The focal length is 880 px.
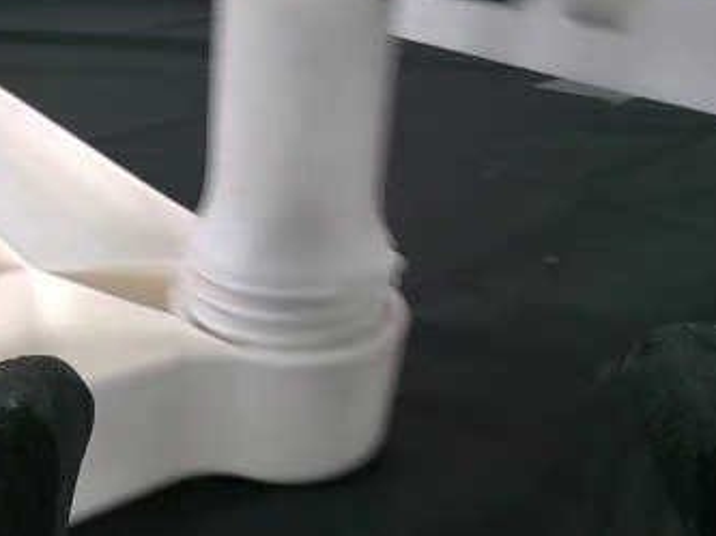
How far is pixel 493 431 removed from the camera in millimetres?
249

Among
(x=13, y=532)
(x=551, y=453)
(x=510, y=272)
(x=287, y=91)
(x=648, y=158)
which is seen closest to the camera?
(x=13, y=532)

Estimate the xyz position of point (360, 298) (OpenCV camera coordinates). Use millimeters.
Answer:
(0, 7, 212)

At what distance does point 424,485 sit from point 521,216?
0.21 meters

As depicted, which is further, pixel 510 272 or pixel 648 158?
pixel 648 158

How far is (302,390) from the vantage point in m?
0.20

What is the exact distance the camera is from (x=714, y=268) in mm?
380

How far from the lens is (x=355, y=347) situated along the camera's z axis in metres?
0.21

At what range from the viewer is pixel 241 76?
0.617 ft

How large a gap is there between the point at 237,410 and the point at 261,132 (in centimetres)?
6.3

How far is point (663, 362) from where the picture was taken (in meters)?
0.09

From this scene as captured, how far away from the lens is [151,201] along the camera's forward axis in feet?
0.92

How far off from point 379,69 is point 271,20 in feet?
0.09

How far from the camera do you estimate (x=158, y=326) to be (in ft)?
0.67

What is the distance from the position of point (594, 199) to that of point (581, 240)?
0.192ft

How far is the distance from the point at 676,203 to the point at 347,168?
0.30 metres

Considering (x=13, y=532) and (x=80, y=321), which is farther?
(x=80, y=321)

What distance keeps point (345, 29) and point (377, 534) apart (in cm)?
11.4

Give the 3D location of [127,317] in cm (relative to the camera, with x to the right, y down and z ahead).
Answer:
(-5.4, 1.2, 20.5)

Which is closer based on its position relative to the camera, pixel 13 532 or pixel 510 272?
pixel 13 532

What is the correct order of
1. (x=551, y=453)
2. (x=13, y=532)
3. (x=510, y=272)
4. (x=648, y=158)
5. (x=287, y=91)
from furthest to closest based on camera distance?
(x=648, y=158), (x=510, y=272), (x=551, y=453), (x=287, y=91), (x=13, y=532)

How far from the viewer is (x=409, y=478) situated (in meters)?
0.22

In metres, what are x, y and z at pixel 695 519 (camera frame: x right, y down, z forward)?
(0.033, 0.025, 0.087)
